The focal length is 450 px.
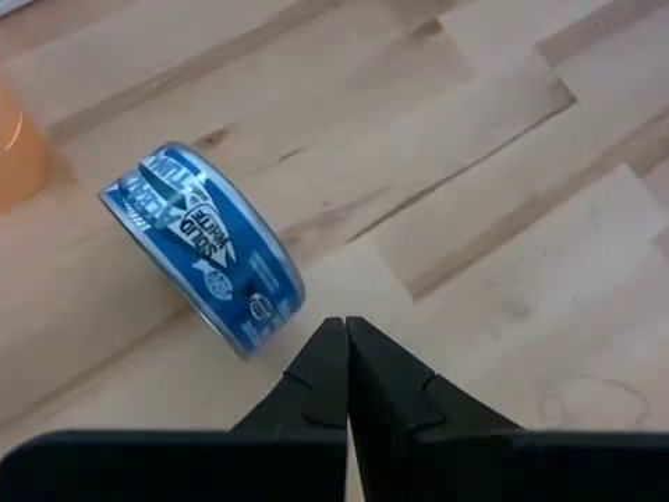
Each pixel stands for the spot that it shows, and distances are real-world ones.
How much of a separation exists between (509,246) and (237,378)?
0.156 meters

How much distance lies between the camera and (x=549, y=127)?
267 mm

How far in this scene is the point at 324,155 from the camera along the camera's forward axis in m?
0.240

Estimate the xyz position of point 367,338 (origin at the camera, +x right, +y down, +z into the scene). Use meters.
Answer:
(0.007, 0.018, 0.092)

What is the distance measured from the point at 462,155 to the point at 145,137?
169mm

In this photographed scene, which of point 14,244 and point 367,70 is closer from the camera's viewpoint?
point 14,244

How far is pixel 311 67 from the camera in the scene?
0.251 metres

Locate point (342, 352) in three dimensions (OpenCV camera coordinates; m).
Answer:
(0.001, 0.019, 0.084)

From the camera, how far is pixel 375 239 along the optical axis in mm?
234

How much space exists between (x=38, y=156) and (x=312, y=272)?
0.457 feet

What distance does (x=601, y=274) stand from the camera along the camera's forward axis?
251 mm

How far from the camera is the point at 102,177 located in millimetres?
217

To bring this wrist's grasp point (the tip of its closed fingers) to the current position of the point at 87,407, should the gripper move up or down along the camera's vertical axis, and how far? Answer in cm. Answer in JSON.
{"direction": "down", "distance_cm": 5.0}

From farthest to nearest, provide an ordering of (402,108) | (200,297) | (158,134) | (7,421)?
(402,108)
(158,134)
(7,421)
(200,297)

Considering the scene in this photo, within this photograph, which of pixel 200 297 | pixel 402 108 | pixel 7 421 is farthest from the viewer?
pixel 402 108

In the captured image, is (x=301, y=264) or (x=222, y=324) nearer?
(x=222, y=324)

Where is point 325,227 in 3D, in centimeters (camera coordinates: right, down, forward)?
(-0.5, -1.2, 23.1)

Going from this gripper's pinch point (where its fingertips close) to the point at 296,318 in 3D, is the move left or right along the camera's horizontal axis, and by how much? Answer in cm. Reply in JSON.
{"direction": "left", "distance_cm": 2.2}

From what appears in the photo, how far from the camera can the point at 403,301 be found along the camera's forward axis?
0.229 m

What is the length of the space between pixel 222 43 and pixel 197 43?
14 mm

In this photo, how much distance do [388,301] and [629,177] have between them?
6.39 inches

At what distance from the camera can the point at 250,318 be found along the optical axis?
147 mm

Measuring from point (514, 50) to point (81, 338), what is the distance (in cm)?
28.5

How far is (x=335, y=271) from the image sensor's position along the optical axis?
0.227m

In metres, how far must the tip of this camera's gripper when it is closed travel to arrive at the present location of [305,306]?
0.112

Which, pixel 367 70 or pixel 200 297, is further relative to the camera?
pixel 367 70

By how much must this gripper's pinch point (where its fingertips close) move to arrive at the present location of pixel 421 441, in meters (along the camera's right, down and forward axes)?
(0.008, 0.004, -0.053)
